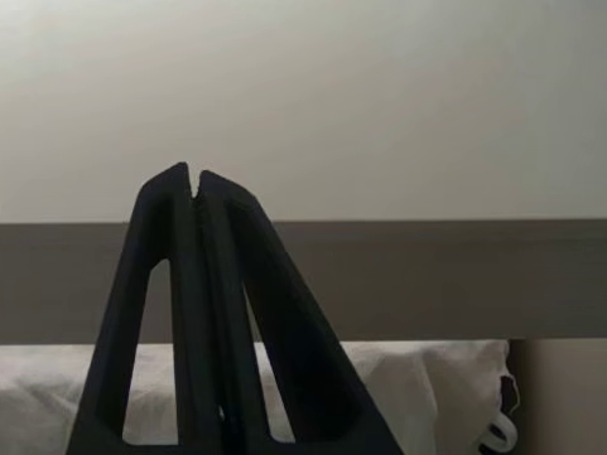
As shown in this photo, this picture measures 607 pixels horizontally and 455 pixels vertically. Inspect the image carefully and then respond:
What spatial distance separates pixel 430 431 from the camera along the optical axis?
2.394 feet

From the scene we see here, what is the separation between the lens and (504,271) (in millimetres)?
449

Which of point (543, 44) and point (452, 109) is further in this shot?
point (543, 44)

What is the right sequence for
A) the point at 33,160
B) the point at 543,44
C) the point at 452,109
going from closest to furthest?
the point at 33,160 → the point at 452,109 → the point at 543,44

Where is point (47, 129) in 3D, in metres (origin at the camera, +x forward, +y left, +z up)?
(0.431, 0.138, 0.054)

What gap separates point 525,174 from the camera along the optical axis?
0.452m

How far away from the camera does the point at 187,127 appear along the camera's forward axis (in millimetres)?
448

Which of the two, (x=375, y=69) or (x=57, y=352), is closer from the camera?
(x=375, y=69)

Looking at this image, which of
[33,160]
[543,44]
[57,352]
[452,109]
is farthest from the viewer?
[57,352]

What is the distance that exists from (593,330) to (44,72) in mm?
346

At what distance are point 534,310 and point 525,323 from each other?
1.0 centimetres

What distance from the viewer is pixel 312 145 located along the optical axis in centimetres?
44.9

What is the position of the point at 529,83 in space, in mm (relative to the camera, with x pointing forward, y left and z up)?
(518, -126, 83)

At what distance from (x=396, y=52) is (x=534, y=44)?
8.7 centimetres

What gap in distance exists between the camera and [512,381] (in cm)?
77.8

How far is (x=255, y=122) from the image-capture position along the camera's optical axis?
1.500ft

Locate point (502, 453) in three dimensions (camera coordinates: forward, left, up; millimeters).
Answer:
(810, -176, -208)

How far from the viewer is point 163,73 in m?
0.484

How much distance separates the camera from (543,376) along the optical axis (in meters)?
0.773

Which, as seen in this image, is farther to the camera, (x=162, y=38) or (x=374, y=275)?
(x=162, y=38)

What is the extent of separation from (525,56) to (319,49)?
0.124 meters

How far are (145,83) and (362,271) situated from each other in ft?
0.544

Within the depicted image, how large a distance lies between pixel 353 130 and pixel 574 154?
0.113 metres
